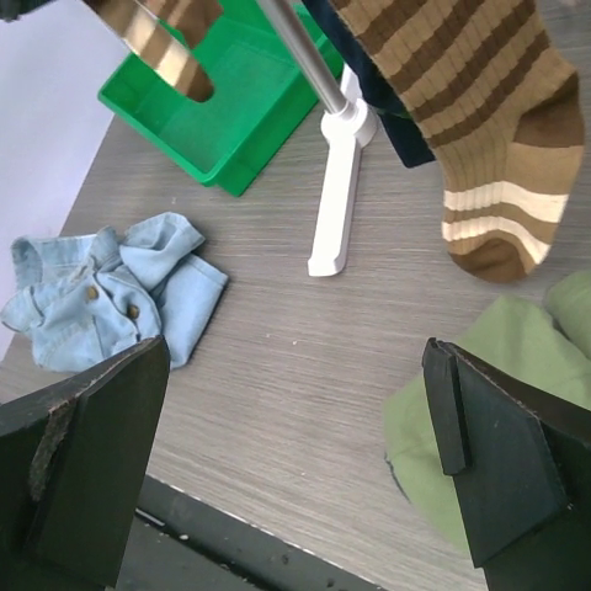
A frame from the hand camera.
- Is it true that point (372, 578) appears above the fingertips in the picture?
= No.
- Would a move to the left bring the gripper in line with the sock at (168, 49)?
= Yes.
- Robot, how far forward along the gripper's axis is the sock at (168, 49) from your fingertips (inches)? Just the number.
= 12
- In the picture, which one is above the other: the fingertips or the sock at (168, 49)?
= The sock at (168, 49).
